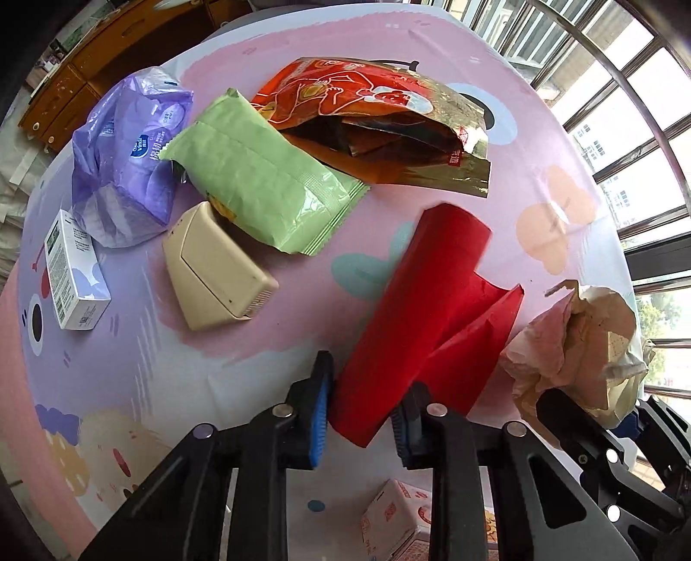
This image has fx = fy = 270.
the spot at (255,379) z-depth: 131mm
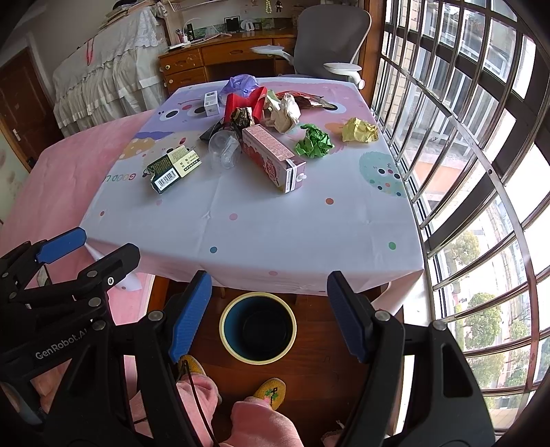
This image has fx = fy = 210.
the spot at (231,375) z-depth: 724mm
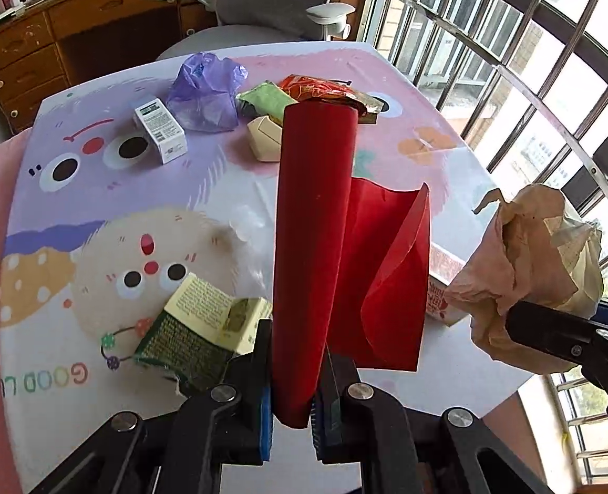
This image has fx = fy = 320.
the spot at (438,0) z-depth: 665mm
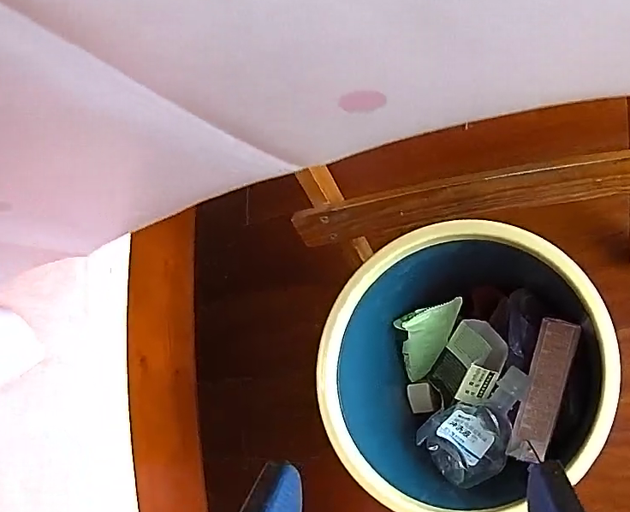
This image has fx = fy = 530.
the spot at (355,335) z-depth: 467mm
